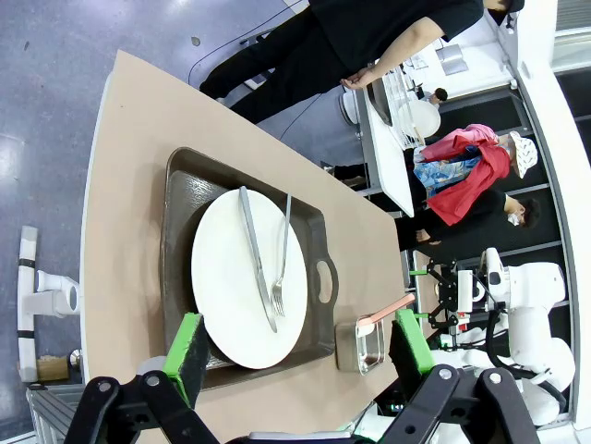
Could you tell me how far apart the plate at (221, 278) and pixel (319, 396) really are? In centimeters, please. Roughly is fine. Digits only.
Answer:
34
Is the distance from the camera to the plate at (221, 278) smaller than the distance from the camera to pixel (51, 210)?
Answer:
yes
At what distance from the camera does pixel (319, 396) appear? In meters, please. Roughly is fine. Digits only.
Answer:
0.59
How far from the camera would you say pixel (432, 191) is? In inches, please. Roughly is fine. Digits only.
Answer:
78
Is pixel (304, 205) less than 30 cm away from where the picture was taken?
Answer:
no
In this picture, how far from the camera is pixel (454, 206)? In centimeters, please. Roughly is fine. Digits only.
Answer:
185
